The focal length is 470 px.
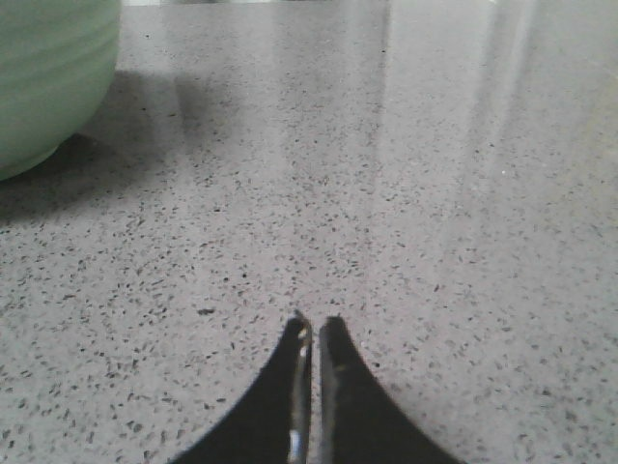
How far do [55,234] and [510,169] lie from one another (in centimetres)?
22.6

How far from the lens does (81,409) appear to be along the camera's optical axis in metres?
0.144

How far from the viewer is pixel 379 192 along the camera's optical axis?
0.238 metres

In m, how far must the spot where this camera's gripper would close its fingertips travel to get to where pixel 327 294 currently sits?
0.065

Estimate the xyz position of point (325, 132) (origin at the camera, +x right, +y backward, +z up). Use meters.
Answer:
(0.008, -0.292, 0.055)

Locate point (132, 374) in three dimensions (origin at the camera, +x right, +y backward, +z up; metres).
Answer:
(-0.058, -0.154, -0.049)

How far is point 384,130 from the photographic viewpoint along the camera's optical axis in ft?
0.963

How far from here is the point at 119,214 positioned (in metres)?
0.225

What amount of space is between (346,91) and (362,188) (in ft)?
0.422

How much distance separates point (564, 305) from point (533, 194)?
0.076 meters

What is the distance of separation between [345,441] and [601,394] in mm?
118

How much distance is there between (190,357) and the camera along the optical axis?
15.9cm

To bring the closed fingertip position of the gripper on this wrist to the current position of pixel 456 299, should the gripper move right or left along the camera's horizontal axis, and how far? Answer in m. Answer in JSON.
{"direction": "right", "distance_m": 0.054}

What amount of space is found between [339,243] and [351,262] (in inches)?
0.52

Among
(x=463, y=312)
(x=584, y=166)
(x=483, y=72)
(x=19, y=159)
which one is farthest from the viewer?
(x=483, y=72)

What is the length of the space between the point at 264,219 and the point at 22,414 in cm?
11.6

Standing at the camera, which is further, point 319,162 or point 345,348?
point 319,162

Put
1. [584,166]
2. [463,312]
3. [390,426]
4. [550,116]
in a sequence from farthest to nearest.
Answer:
[550,116] > [584,166] > [463,312] > [390,426]

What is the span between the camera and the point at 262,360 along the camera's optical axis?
15.8 cm

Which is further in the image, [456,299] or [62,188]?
[62,188]

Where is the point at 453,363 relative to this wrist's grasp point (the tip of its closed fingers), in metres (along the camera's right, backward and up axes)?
(0.046, -0.039, -0.015)

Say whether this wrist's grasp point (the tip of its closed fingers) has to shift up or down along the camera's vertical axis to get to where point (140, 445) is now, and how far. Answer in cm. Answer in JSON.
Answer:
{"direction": "down", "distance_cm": 3.1}

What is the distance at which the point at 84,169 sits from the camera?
0.841 feet

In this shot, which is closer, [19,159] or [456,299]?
[456,299]

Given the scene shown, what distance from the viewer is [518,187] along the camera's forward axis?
0.791 feet

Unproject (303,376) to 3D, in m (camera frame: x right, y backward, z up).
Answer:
(-0.002, -0.087, -0.028)

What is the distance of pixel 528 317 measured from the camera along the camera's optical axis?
17.2cm
